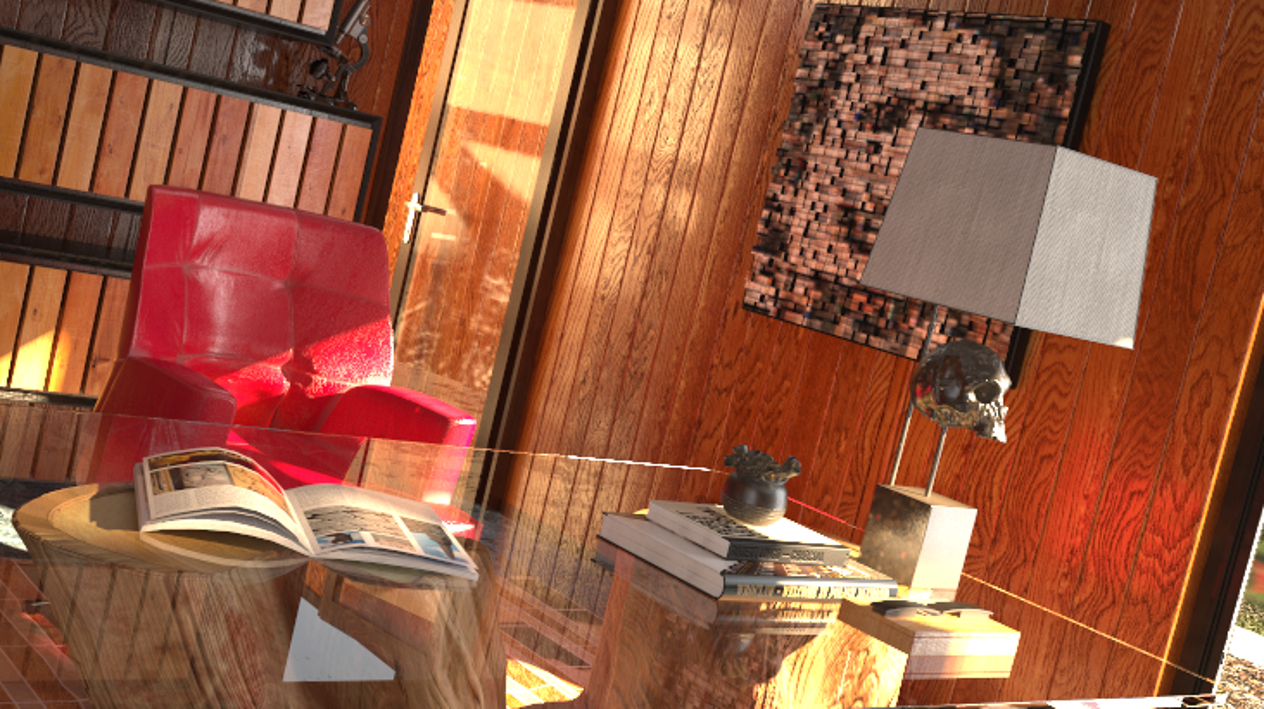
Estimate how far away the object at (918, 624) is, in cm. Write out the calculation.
Edge pixels: (848, 623), (1016, 631)
True size ≈ 23.9 cm
Size in pixels = √((1016 − 848)² + (631 − 623)²) = 168 px
Focal length ≈ 1530 px
Distance from the camera = focal length × true size / size in pixels = 1530 × 23.9 / 168 = 217.7 cm
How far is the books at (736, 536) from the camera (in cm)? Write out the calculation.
Edge pixels: (647, 517), (848, 557)
True size ≈ 31.3 cm
Size in pixels = √((848 − 647)² + (557 − 517)²) = 205 px
Distance from the camera = focal length × true size / size in pixels = 1530 × 31.3 / 205 = 233.6 cm
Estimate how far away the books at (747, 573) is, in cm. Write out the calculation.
Edge pixels: (599, 535), (889, 598)
True size ≈ 45.2 cm
Size in pixels = √((889 − 599)² + (598 − 535)²) = 297 px
Distance from the camera = focal length × true size / size in pixels = 1530 × 45.2 / 297 = 232.8 cm
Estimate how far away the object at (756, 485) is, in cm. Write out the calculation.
Edge pixels: (760, 450), (760, 525)
True size ≈ 11.5 cm
Size in pixels = 525 − 450 = 75 px
Distance from the camera = focal length × true size / size in pixels = 1530 × 11.5 / 75 = 234.6 cm
